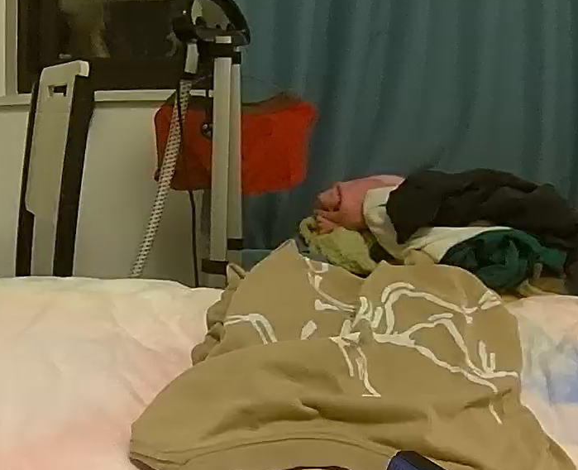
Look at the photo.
### How much distance separates the camera from the garment steamer stand at pixel 216,129?
116.9 cm

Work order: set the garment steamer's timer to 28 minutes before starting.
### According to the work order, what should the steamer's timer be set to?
28 minutes

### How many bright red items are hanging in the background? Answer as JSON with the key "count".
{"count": 1}

### What's the camera depth reading for the tan shirt at pixel 356,385?
44.9 cm

### How far away from the viewer does the pastel bedsheet at pixel 18,361 sit?
49.6 cm

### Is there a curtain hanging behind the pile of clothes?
Yes, there is.

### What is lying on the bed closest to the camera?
A tan garment with white line designs

